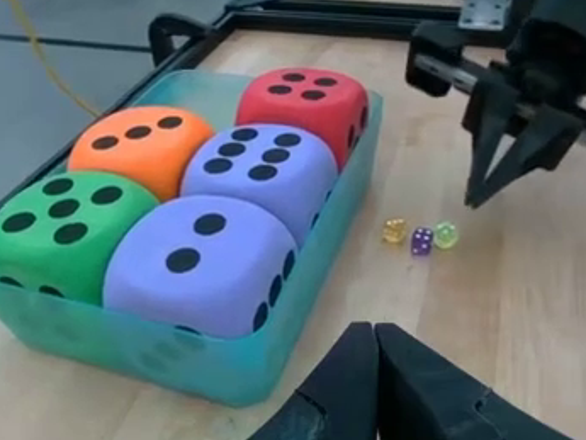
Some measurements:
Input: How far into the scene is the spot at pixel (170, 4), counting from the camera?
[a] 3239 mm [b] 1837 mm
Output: a
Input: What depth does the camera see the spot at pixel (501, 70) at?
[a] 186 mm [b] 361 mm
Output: b
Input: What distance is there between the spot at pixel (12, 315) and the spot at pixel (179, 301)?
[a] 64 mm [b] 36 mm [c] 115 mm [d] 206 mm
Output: c
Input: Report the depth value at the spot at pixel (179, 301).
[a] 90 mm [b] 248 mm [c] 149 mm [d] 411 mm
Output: b
